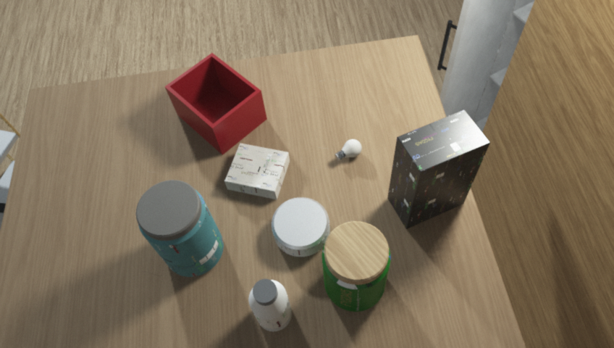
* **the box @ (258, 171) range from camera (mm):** 794
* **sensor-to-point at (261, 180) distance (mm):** 785
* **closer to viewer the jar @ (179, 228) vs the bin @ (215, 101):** jar
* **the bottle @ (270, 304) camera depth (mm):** 622
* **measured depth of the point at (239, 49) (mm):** 2272
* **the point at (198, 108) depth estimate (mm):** 899
